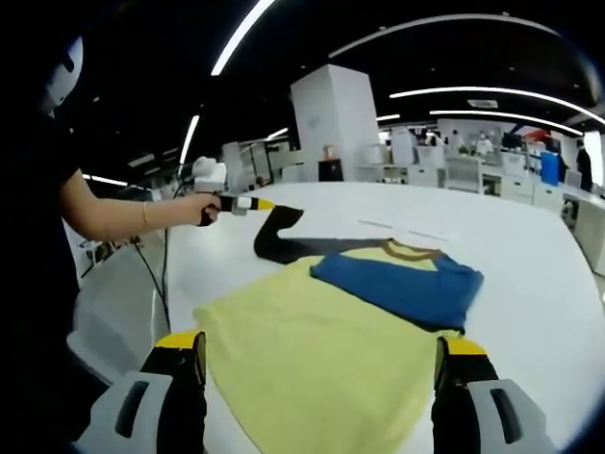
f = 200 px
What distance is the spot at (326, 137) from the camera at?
about 3.01 m
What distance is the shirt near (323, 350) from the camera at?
about 0.22 m
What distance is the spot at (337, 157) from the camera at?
about 2.98 m
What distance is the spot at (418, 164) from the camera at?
about 2.06 m
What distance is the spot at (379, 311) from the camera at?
about 0.26 m
